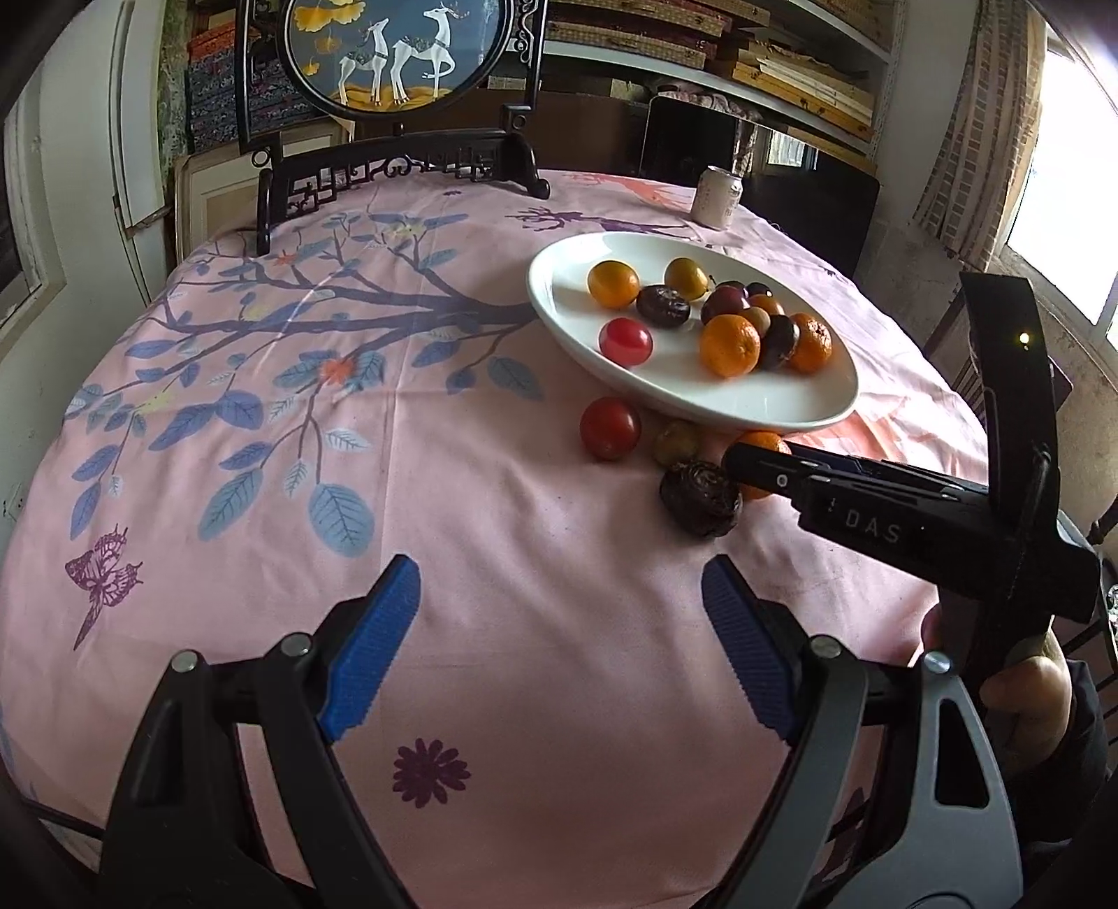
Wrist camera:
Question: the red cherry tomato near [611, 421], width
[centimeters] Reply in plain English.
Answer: I'd estimate 3 cm.

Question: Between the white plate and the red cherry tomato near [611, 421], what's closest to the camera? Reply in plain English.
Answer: The red cherry tomato is nearer the lens.

